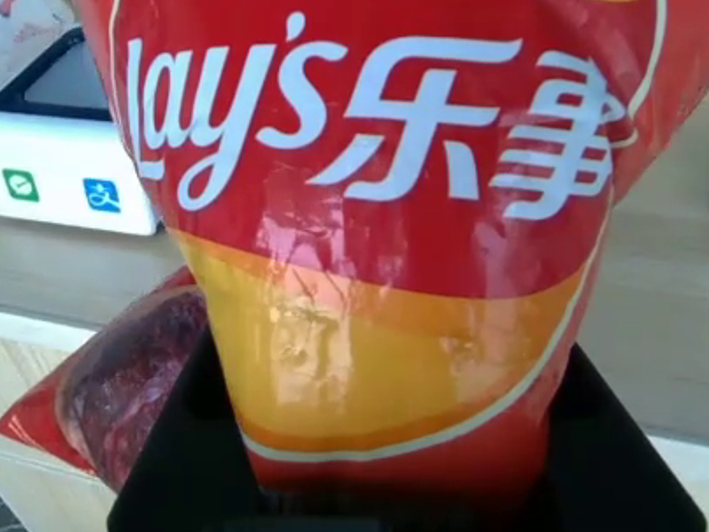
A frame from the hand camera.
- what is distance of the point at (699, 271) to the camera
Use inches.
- Looks like 10.9in.
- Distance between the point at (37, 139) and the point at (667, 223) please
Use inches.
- About 12.5in.
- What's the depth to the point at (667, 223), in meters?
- Estimated at 0.303m.
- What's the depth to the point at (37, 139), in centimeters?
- Looks like 27.2cm.
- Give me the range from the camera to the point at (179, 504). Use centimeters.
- About 6.8cm.
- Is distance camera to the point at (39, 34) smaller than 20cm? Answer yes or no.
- no
